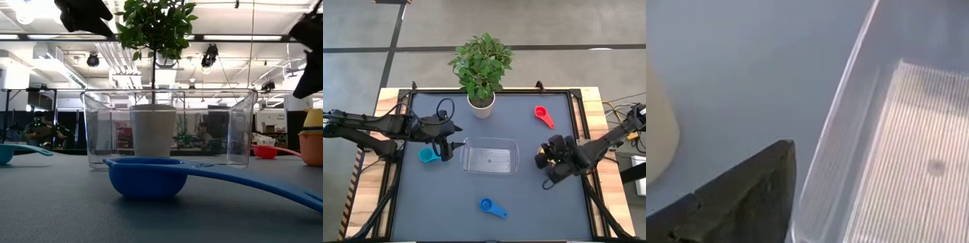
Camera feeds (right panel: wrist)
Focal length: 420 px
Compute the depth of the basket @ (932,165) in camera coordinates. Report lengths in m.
0.348m
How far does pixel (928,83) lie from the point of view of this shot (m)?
0.385m
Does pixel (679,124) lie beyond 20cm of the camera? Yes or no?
yes
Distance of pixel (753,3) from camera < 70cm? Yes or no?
yes
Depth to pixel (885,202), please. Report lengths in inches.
13.4in
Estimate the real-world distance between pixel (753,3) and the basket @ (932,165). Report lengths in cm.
26.3cm
